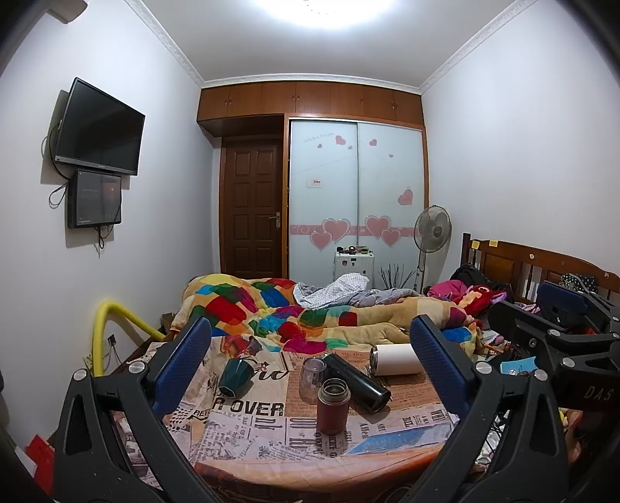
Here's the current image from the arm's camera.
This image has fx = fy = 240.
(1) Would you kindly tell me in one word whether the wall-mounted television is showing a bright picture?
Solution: No
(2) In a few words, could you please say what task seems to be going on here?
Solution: Handling cups and bottles on a table
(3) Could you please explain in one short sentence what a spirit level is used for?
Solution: A spirit level is used to check whether a surface is perfectly horizontal or vertical.
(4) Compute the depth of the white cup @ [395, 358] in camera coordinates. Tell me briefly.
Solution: Close to 51.6cm.
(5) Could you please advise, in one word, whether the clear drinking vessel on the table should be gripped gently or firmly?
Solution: Gently
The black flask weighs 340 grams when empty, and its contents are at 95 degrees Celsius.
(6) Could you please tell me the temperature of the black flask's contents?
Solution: The contents of the black flask are at 95 degrees Celsius.
